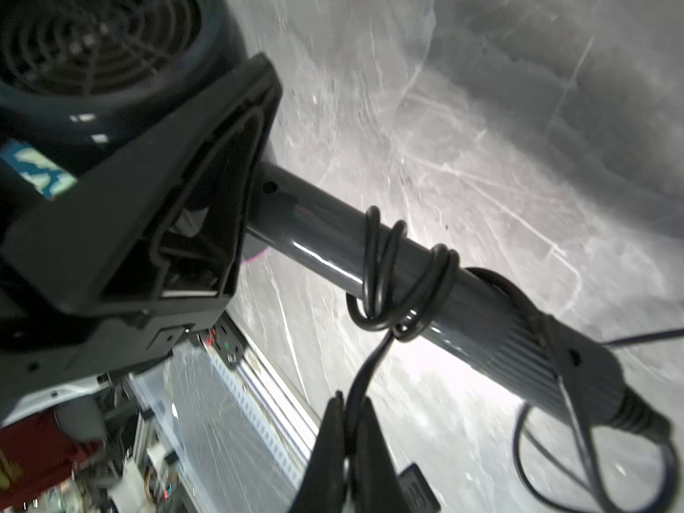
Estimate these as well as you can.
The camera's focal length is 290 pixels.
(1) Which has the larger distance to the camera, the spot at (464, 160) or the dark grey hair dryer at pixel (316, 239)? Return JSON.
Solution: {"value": "spot at (464, 160)"}
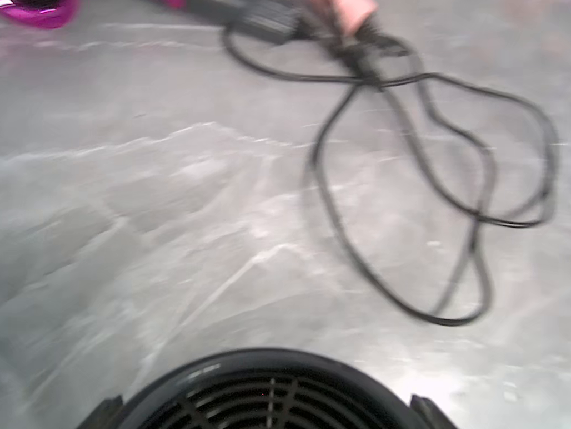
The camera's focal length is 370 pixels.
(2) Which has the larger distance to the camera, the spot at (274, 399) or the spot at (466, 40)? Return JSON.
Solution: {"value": "spot at (466, 40)"}
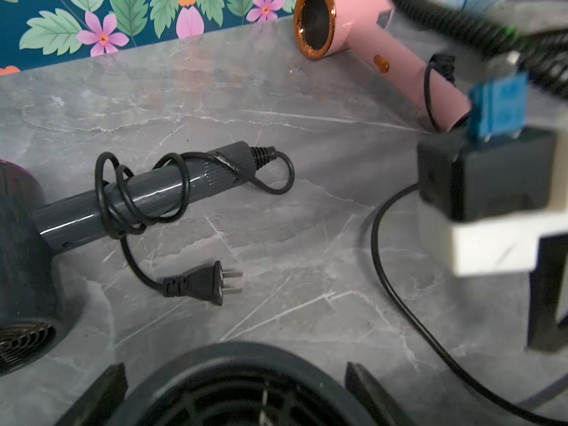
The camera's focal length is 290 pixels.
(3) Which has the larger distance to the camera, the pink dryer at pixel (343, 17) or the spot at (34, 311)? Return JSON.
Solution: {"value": "pink dryer at pixel (343, 17)"}
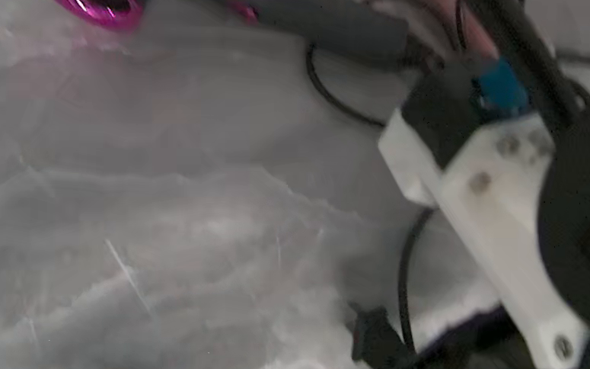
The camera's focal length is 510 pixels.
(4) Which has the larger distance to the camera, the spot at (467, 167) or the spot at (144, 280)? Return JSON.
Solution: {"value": "spot at (144, 280)"}
